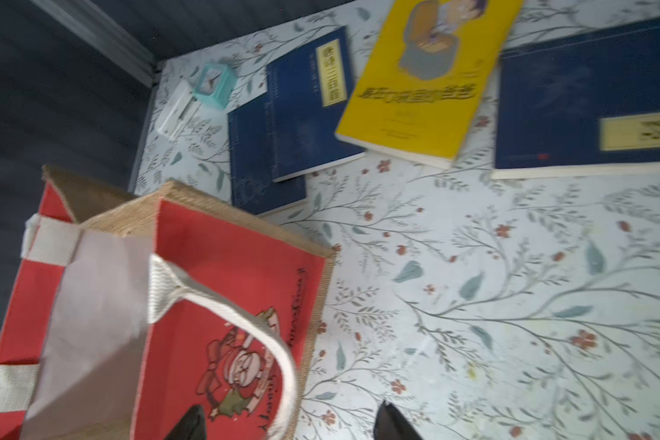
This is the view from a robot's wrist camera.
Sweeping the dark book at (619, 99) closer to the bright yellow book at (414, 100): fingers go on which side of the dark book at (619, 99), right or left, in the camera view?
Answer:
Right
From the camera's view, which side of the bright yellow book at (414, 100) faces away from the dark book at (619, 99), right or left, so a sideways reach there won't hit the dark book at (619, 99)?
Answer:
Left
